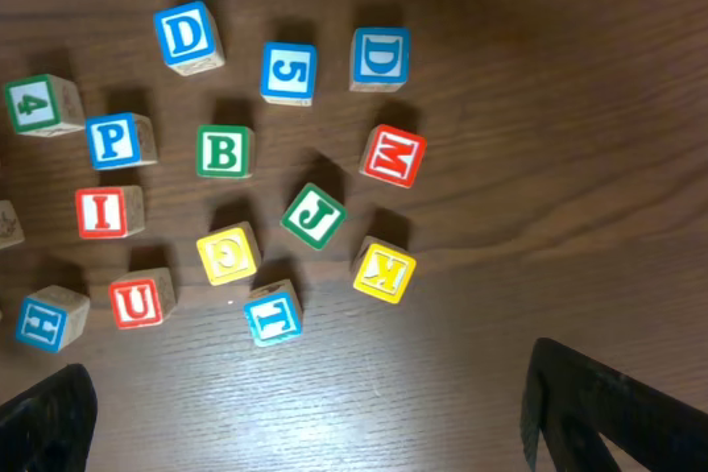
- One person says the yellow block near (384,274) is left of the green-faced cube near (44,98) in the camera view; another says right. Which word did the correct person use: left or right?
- Right
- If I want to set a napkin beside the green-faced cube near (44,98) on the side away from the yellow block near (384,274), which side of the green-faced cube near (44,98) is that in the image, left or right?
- Left
